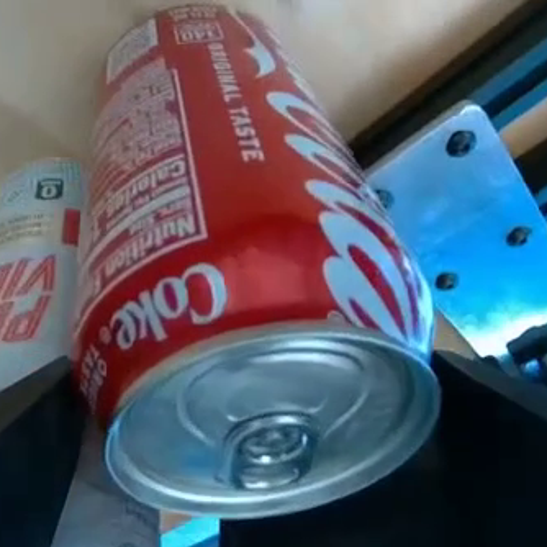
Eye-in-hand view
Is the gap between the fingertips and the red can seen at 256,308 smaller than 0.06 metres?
yes
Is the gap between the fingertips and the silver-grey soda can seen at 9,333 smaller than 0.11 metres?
yes
